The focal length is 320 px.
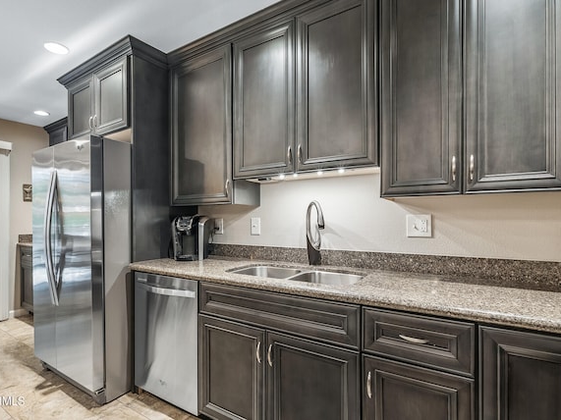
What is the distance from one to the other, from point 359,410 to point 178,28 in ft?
8.07

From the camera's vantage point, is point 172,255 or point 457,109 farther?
point 172,255

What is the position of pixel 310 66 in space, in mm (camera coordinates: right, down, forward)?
(173, -830, 1851)

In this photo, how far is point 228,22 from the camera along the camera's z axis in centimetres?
213

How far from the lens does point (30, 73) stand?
2733 millimetres

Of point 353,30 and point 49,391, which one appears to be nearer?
point 353,30

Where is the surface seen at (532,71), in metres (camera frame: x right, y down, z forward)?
(1.00, -0.55, 1.31)

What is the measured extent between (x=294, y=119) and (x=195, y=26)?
3.30 ft

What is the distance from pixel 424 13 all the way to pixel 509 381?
1.55 meters

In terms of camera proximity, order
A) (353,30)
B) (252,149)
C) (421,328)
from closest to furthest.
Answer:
(421,328)
(353,30)
(252,149)

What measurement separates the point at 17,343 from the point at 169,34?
323 centimetres

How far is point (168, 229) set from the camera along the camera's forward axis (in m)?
2.48

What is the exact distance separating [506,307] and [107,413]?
7.30ft

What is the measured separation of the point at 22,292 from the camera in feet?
12.9

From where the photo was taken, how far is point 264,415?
62.6 inches

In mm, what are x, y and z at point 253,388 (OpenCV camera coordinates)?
(-137, 908, 1626)

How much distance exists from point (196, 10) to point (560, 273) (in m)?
2.40

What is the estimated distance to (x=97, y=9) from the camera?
1926 mm

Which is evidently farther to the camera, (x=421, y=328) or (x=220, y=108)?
(x=220, y=108)

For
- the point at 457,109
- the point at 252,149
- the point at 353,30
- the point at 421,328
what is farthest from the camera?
the point at 252,149

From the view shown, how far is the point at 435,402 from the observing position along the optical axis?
3.86 feet

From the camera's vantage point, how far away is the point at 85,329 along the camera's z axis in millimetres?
2039

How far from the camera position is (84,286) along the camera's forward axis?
204 centimetres
